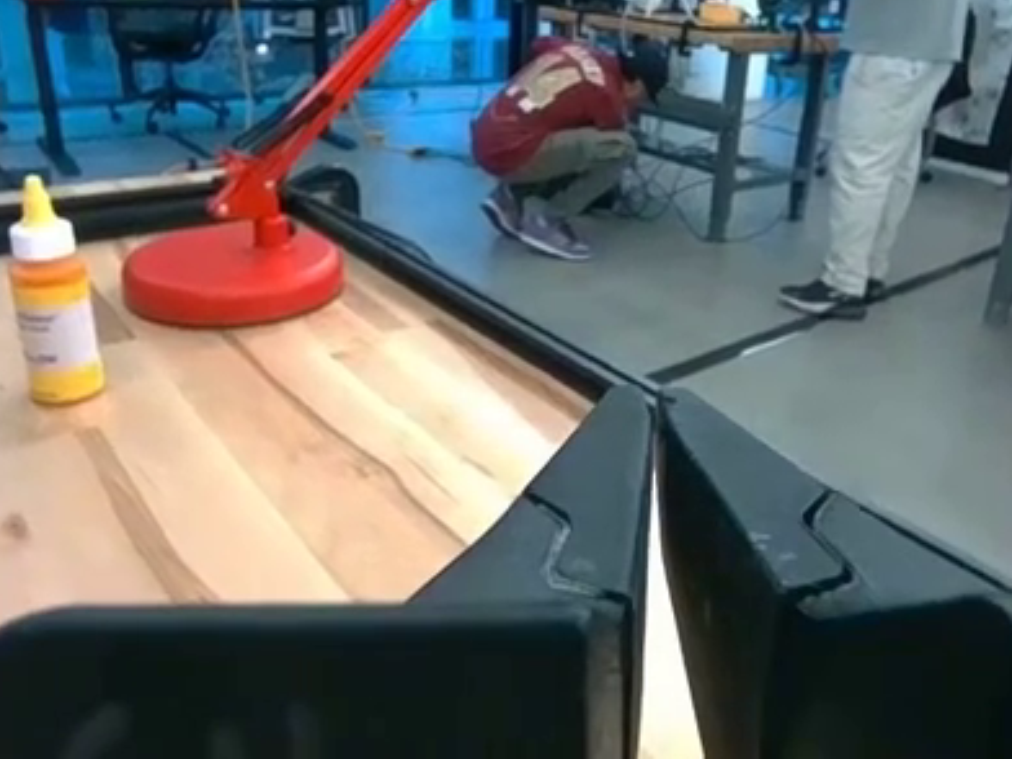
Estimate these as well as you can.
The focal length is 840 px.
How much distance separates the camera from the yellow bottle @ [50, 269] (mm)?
It's 424 millimeters away.
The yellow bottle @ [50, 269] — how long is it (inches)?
Maybe 4.7 inches.
